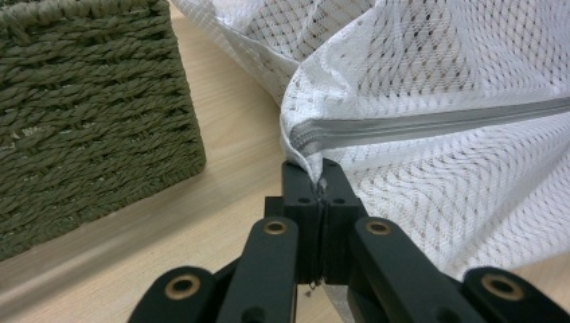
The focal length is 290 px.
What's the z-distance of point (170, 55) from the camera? 0.141 m.
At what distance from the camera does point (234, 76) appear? 0.290 m.
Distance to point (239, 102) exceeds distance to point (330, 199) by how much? 0.180 m.
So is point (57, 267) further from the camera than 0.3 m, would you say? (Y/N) N.
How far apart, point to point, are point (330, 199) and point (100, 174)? 0.137 m.
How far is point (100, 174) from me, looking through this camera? 0.159 m.
